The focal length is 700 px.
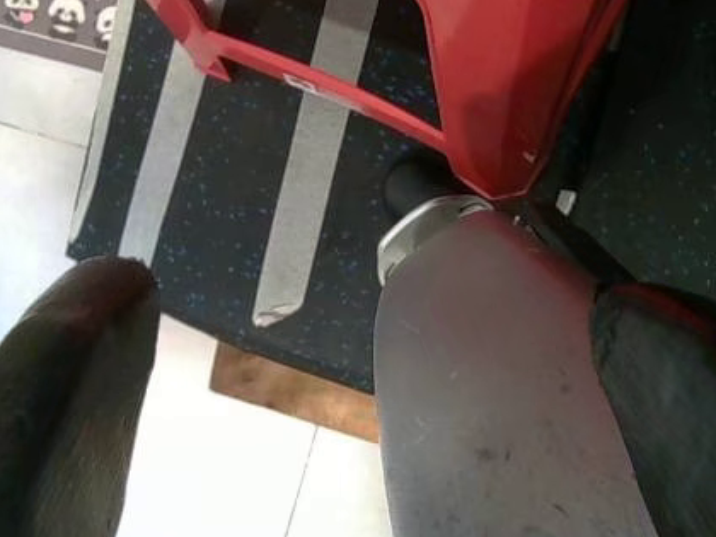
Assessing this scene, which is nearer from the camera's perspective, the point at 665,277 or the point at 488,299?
the point at 488,299

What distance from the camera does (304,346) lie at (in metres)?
0.65

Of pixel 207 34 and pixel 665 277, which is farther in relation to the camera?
pixel 665 277

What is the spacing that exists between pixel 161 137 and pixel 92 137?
0.210 feet

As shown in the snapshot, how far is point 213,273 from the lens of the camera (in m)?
0.64

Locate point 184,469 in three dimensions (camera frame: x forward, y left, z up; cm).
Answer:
(72.2, 17.9, -20.7)

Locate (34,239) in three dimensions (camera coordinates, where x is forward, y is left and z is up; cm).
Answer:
(70.1, 33.5, 3.0)

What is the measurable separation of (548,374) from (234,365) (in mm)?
571

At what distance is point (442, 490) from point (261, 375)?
0.56m

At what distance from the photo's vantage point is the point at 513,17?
218 millimetres

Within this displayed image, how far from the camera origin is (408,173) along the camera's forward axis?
58.8 cm

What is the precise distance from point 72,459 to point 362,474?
2.181 feet

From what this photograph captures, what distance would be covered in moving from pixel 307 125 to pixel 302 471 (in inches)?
13.54

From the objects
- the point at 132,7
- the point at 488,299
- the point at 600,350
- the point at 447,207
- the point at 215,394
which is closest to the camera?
the point at 600,350

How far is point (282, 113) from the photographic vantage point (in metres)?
0.61

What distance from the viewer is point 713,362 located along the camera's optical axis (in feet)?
0.24

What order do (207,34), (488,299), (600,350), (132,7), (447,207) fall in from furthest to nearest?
(132,7), (207,34), (447,207), (488,299), (600,350)

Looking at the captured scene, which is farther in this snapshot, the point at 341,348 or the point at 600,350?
the point at 341,348

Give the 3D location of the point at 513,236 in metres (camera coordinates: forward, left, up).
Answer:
(0.208, -0.046, 0.010)

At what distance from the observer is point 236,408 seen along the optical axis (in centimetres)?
71.0

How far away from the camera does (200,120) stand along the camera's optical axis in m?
0.62

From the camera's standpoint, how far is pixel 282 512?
71.6 cm

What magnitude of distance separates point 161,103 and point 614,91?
1.311 feet
